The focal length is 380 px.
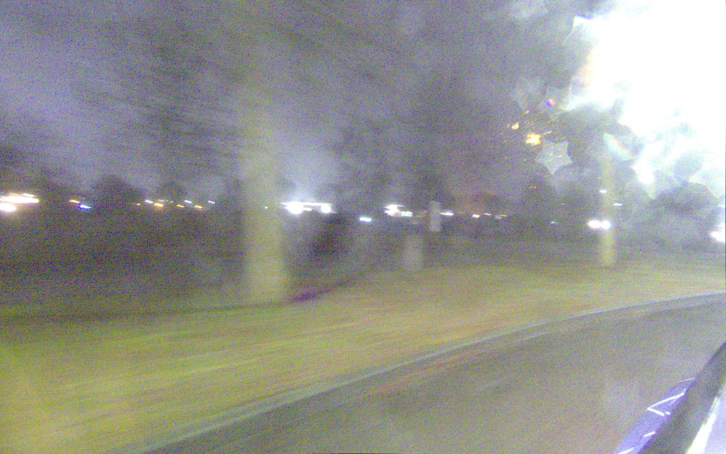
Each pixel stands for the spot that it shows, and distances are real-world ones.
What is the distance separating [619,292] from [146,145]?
12775 mm

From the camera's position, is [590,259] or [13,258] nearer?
[13,258]

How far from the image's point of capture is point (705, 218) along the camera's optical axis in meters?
29.3

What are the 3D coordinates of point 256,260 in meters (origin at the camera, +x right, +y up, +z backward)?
(-2.79, -0.99, -10.31)

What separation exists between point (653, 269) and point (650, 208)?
2862 centimetres

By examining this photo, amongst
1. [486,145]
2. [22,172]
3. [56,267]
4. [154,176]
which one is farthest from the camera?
[22,172]

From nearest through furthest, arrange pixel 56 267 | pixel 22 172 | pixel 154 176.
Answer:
pixel 56 267, pixel 154 176, pixel 22 172

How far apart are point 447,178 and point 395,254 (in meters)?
7.57

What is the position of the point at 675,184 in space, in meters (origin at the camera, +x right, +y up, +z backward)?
(28.62, 3.26, -33.80)

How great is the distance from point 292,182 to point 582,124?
8.75m

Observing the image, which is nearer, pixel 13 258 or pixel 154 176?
pixel 13 258

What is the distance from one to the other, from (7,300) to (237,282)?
11.0 ft

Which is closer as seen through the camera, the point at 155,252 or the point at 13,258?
the point at 13,258

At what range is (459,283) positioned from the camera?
27.0 ft

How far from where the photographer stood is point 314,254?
12196 mm

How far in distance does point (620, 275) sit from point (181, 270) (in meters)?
10.9

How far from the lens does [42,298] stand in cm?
568

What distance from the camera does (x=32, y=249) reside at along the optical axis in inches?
403

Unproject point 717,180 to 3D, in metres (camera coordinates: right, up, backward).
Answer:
(31.69, 3.56, -33.06)

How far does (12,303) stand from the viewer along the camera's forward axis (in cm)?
527

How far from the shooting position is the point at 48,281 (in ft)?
22.1

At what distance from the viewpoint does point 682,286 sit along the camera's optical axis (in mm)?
8539

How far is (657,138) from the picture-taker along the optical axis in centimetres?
1196
